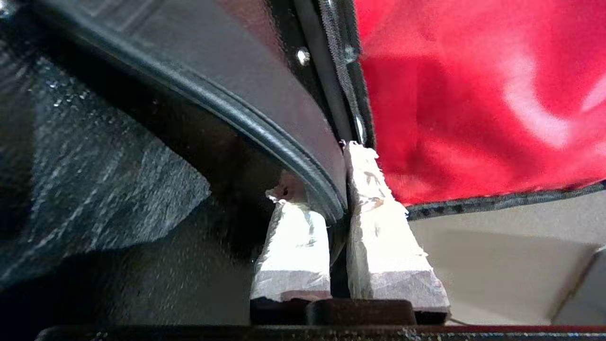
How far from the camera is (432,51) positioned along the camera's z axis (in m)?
0.163

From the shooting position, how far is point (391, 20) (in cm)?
15.7

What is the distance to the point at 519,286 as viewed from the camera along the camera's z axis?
0.354 m

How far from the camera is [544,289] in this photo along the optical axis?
13.60 inches

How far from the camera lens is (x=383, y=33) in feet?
0.529

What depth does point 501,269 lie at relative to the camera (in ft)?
1.128

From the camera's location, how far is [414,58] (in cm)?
16.7
